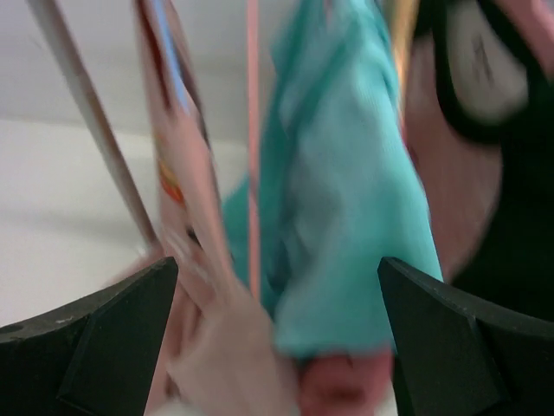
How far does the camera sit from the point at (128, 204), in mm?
467 mm from the camera.

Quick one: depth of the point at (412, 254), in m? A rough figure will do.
Roughly 0.14 m.

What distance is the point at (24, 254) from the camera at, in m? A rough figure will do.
Approximately 0.62 m.

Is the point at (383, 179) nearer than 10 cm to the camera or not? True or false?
False

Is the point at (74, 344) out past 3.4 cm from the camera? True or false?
True

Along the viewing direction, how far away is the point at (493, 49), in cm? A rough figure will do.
About 25 cm.

